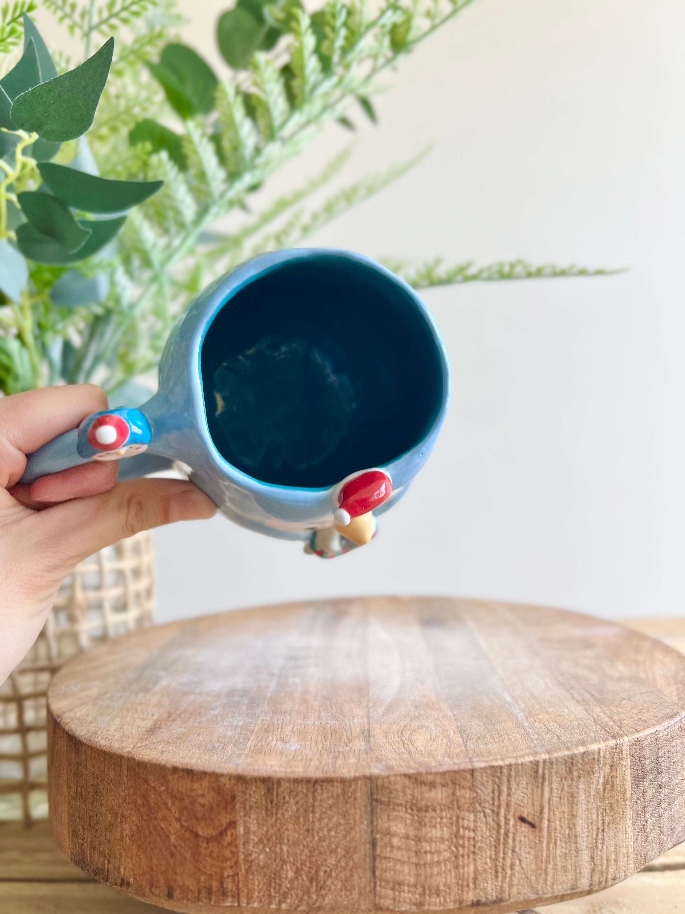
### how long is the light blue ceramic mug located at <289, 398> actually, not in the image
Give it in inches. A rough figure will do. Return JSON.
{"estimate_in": 6}

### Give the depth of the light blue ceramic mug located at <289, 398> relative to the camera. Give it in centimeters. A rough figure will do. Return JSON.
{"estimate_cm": 40}

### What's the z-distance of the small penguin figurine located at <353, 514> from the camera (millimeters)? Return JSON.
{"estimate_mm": 338}

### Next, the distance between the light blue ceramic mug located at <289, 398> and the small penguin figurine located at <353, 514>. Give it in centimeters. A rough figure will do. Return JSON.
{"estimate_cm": 8}

